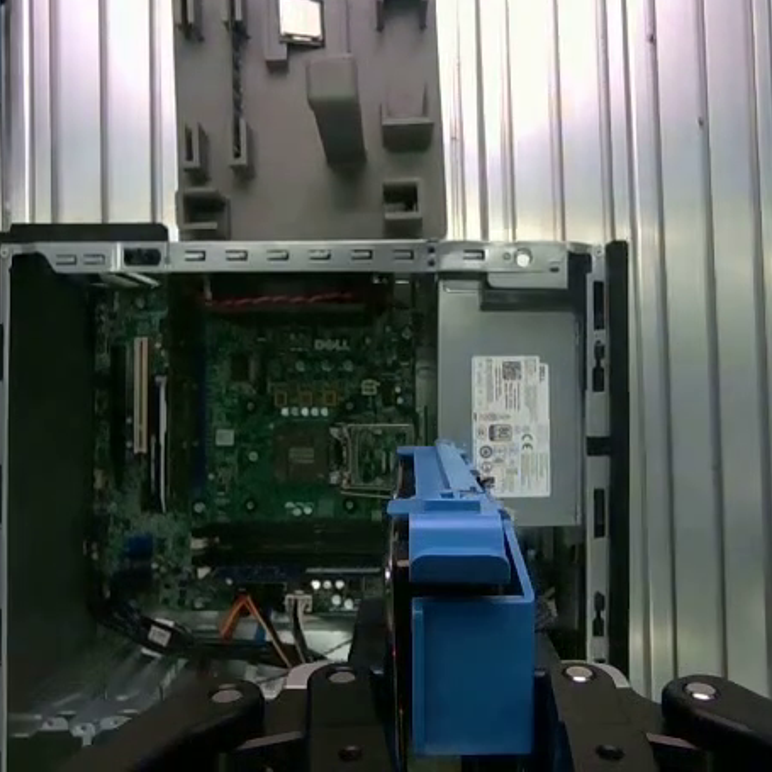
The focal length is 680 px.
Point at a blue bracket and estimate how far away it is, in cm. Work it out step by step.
Pixel: (470, 635)
Edge pixels: (410, 605), (533, 592)
Size in pixels = sqrt((533 - 410)**2 + (605 - 592)**2) = 124 px
Actual size ~ 2.3 cm
Distance from the camera = focal length * actual size / size in pixels = 680 * 2.3 / 124 = 12.6 cm
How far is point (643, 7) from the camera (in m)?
0.54
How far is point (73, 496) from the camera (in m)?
0.47
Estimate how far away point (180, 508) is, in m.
0.51
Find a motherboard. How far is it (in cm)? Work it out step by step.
Pixel: (260, 406)
Edge pixels: (96, 441), (410, 444)
Size in pixels = sqrt((410 - 96)**2 + (444 - 441)**2) = 314 px
Actual size ~ 23.7 cm
Distance from the camera = focal length * actual size / size in pixels = 680 * 23.7 / 314 = 51.3 cm
